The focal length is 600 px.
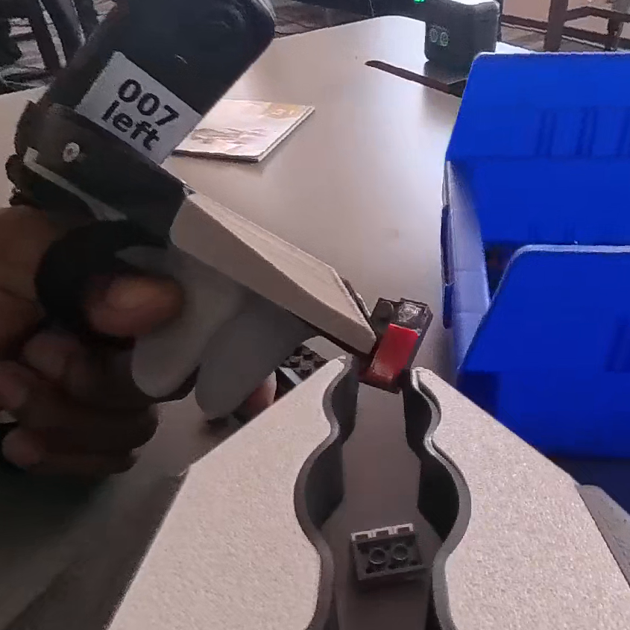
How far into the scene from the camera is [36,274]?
19.3 cm

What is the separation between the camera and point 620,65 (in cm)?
33.2

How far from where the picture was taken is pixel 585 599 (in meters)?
0.068

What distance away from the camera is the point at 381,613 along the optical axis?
187 millimetres

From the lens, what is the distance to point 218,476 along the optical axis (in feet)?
0.313

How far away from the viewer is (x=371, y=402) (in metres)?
0.275

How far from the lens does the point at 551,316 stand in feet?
0.607
